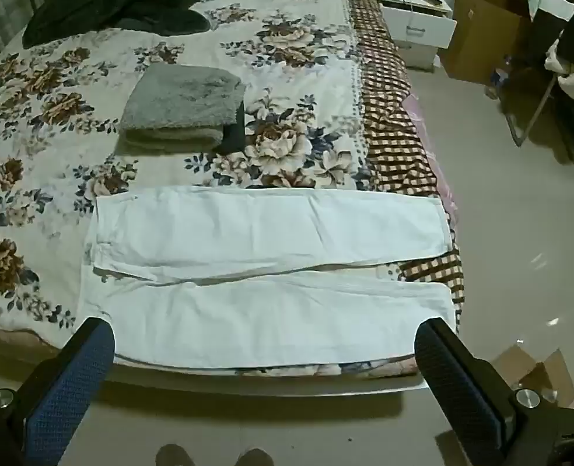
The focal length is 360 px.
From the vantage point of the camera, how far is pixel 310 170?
85.1cm

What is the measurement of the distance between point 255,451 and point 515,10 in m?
2.710

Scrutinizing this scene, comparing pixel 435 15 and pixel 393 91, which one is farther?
pixel 435 15

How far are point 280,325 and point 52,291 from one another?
533 mm

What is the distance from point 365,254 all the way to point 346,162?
0.803ft

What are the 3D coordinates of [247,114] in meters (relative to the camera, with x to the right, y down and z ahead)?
(-0.107, -0.321, 0.934)

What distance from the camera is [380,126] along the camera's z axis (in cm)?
94.2

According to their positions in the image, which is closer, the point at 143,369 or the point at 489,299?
the point at 143,369

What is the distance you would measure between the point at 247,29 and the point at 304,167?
701mm

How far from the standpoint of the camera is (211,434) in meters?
0.973

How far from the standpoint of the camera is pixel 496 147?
65.40 inches

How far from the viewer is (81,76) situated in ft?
3.299

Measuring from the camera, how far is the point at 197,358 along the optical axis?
66.9cm

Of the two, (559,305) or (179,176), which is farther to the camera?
(559,305)

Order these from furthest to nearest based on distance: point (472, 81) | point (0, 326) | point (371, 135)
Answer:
point (472, 81) → point (371, 135) → point (0, 326)

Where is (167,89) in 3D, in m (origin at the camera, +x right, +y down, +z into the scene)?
(-0.299, -0.361, 0.817)

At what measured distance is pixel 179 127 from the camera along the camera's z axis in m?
0.786

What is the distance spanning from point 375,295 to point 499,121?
5.471 ft

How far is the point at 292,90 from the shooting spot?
3.261ft

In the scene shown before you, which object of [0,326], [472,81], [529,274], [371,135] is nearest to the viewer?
[0,326]

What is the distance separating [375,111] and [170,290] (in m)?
0.731

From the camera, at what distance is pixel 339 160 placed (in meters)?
0.873

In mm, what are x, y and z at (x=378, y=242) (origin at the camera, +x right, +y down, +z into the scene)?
(204, 22, 781)
